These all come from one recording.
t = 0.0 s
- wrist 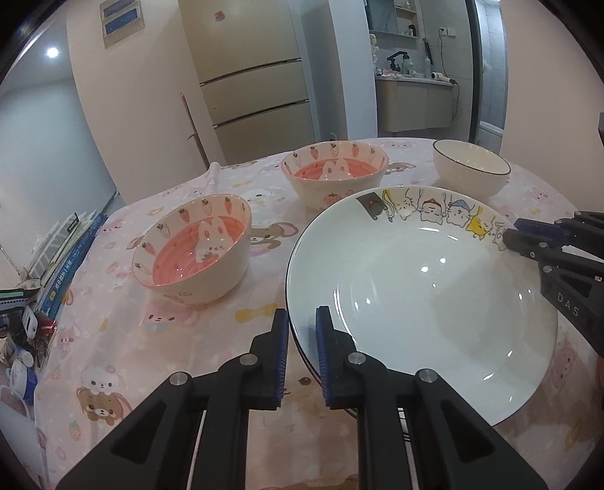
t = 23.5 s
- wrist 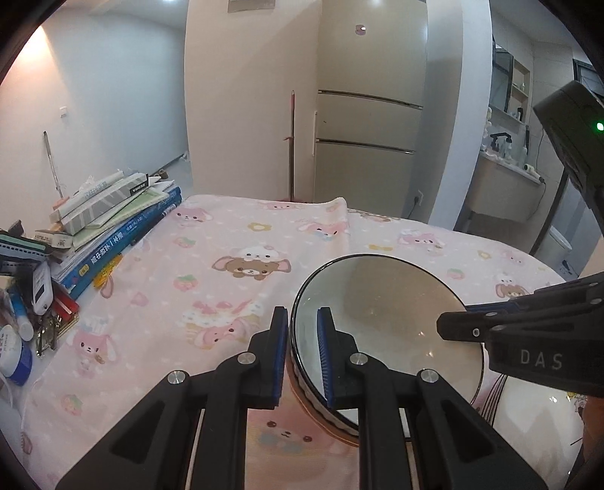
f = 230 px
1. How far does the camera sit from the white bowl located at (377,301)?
15.3 centimeters
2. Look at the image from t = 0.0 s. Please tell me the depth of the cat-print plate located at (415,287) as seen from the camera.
16.8 centimeters
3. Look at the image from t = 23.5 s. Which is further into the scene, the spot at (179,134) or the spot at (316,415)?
the spot at (179,134)
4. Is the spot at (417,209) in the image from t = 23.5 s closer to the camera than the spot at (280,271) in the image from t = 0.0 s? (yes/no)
no
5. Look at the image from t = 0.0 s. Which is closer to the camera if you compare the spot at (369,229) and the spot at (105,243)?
the spot at (369,229)
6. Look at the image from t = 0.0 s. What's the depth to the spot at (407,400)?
6.0 centimeters
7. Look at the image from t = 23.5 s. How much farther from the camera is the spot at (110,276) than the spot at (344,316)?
7.6 centimeters
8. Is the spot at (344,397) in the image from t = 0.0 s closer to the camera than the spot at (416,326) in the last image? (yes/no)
yes
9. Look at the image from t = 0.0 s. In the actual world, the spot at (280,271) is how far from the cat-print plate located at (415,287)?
12.0 centimeters
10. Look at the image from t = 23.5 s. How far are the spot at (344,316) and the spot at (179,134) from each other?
397.8 centimeters
